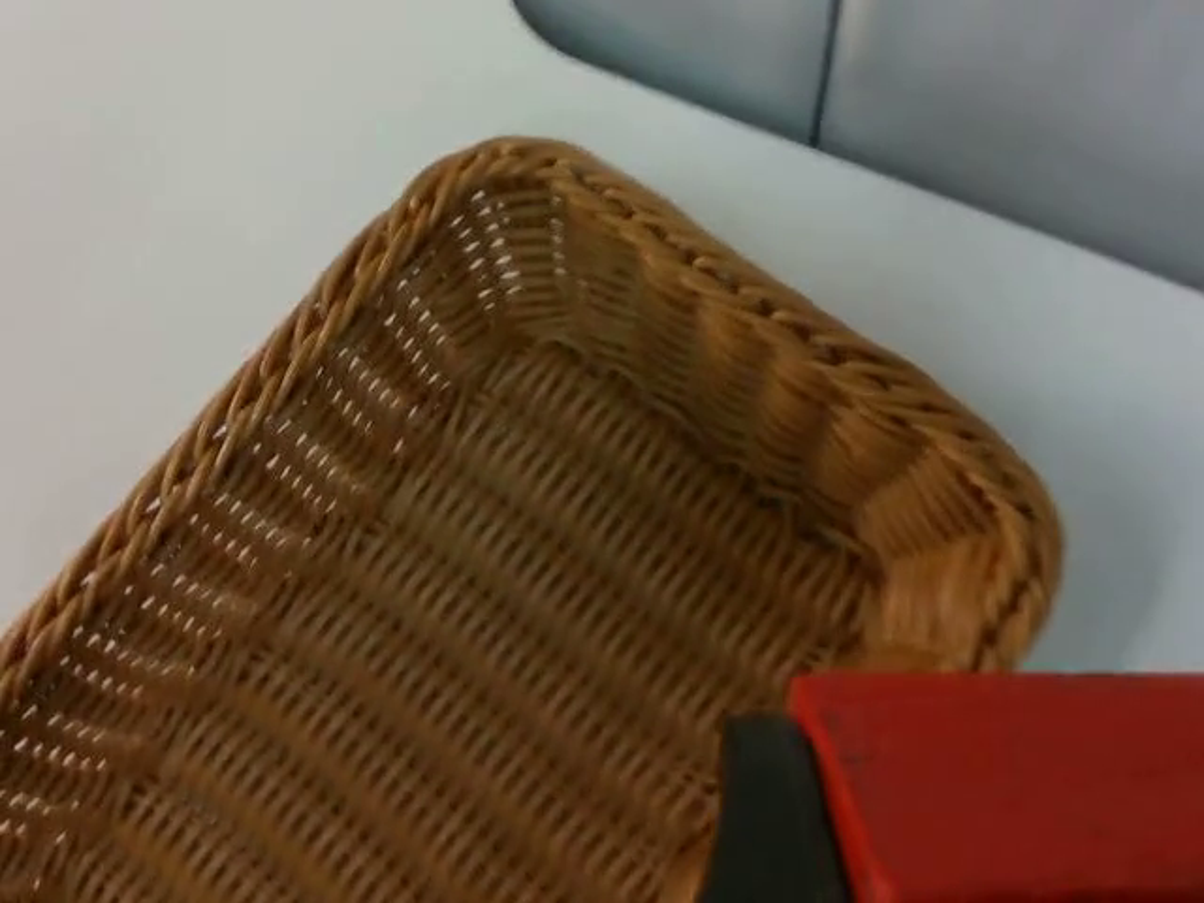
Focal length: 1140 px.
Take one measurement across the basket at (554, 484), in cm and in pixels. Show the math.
Real size ≈ 17.2 cm
Edge pixels: (207, 408), (695, 841)
Size in pixels = √((695 − 207)² + (841 − 408)²) = 652 px
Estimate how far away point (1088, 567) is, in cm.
33.0
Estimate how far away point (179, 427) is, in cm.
36.7
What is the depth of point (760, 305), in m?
0.297
